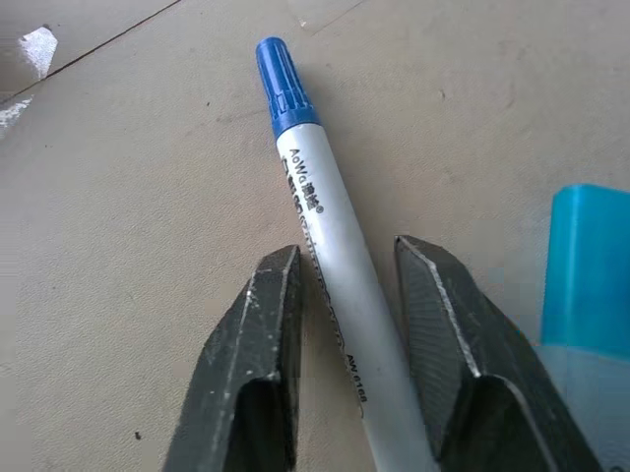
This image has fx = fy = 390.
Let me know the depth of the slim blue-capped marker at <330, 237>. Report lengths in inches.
4.3
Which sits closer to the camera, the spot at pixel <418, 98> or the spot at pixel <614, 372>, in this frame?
spot at pixel <614, 372>
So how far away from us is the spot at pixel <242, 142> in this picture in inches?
4.5
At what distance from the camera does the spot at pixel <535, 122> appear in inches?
4.6
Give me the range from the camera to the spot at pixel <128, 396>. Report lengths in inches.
3.6
